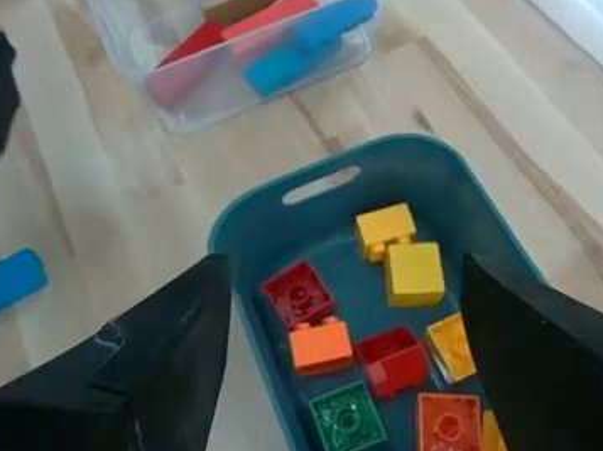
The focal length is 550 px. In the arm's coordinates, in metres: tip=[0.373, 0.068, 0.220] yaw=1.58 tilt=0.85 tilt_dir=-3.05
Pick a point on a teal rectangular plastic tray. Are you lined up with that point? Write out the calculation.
Teal rectangular plastic tray: pixel (272, 232)
Going straight down, the gripper lands at: (363, 404)
Gap right in the image ≈ -0.048 m
Gap up in the image ≈ 0.092 m
Image right, in the arm's axes = (cos(yaw), sin(yaw)) = (cos(1.58), sin(1.58)) = (-0.009, 1.000)
Image up, in the arm's axes = (-sin(yaw), cos(yaw)) = (-1.000, -0.009)
Move = gap right × image right + gap up × image up = -0.048 × (-0.009, 1.000) + 0.092 × (-1.000, -0.009) = (-0.092, -0.049) m
Goal = tip + move = (0.373, 0.068) + (-0.092, -0.049) = (0.281, 0.019) m
Distance to move = √((-0.092)² + (-0.049)²) = 0.104 m
Lined up (within 0.02 m)? 0.104 ≥ 0.02, so no
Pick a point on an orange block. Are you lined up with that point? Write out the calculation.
Orange block: pixel (321, 352)
Going straight down, the gripper lands at: (363, 404)
Gap right in the image ≈ -0.021 m
Gap up in the image ≈ 0.026 m
Image right, in the arm's axes = (cos(yaw), sin(yaw)) = (cos(1.58), sin(1.58)) = (-0.009, 1.000)
Image up, in the arm's axes = (-sin(yaw), cos(yaw)) = (-1.000, -0.009)
Move = gap right × image right + gap up × image up = -0.021 × (-0.009, 1.000) + 0.026 × (-1.000, -0.009) = (-0.026, -0.021) m
Goal = tip + move = (0.373, 0.068) + (-0.026, -0.021) = (0.347, 0.047) m
Distance to move = √((-0.026)² + (-0.021)²) = 0.033 m
Lined up (within 0.02 m)? 0.033 ≥ 0.02, so no
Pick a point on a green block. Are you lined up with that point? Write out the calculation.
Green block: pixel (345, 409)
Going straight down, the gripper lands at: (363, 404)
Gap right in the image ≈ -0.010 m
Gap up in the image ≈ -0.002 m
Image right, in the arm's axes = (cos(yaw), sin(yaw)) = (cos(1.58), sin(1.58)) = (-0.009, 1.000)
Image up, in the arm's axes = (-sin(yaw), cos(yaw)) = (-1.000, -0.009)
Move = gap right × image right + gap up × image up = -0.010 × (-0.009, 1.000) + (-0.002) × (-1.000, -0.009) = (0.002, -0.010) m
Goal = tip + move = (0.373, 0.068) + (0.002, -0.010) = (0.375, 0.058) m
Distance to move = √(0.002² + (-0.010)²) = 0.010 m
Lined up (within 0.02 m)? 0.010 < 0.02, so yes
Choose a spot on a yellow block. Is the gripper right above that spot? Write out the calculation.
Yellow block: pixel (412, 260)
Going straight down, the gripper lands at: (363, 404)
Gap right in the image ≈ 0.033 m
Gap up in the image ≈ 0.078 m
Image right, in the arm's axes = (cos(yaw), sin(yaw)) = (cos(1.58), sin(1.58)) = (-0.009, 1.000)
Image up, in the arm's axes = (-sin(yaw), cos(yaw)) = (-1.000, -0.009)
Move = gap right × image right + gap up × image up = 0.033 × (-0.009, 1.000) + 0.078 × (-1.000, -0.009) = (-0.078, 0.032) m
Goal = tip + move = (0.373, 0.068) + (-0.078, 0.032) = (0.295, 0.100) m
Distance to move = √((-0.078)² + 0.032²) = 0.084 m
Lined up (within 0.02 m)? 0.084 ≥ 0.02, so no
